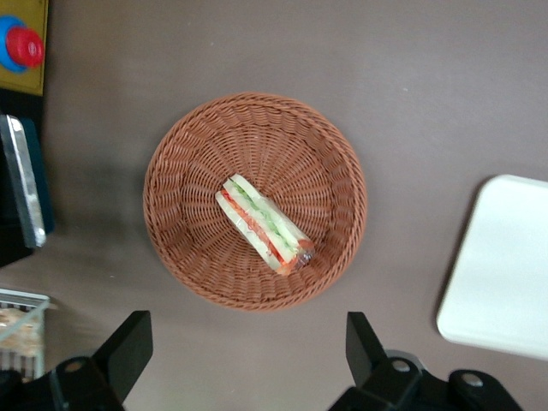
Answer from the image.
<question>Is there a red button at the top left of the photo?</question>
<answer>Yes, there is a red button with a blue base there.</answer>
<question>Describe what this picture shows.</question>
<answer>A wrapped sandwich lies in a round woven basket on a grey surface, with a white flat object to the right, other items along the left edge and black gripper parts at the bottom.</answer>
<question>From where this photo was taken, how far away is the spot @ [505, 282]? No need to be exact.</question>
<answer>Approximately 502 mm</answer>
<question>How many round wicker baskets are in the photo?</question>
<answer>One round basket</answer>
